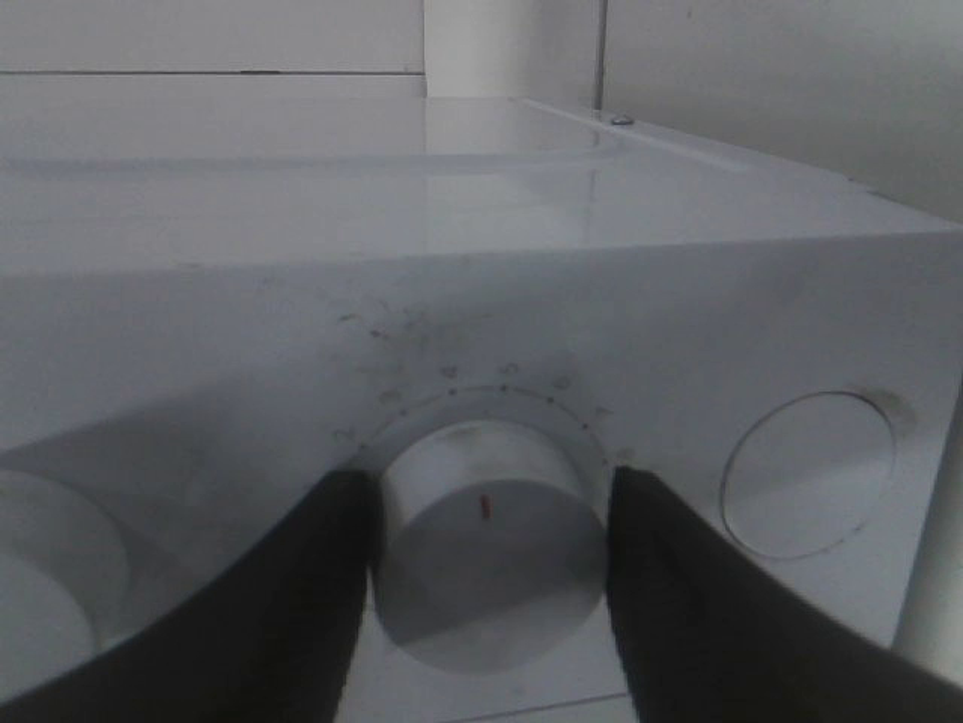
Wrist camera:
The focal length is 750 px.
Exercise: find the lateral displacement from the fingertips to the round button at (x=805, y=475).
right by 6.0 centimeters
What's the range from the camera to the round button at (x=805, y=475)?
13.9 centimeters
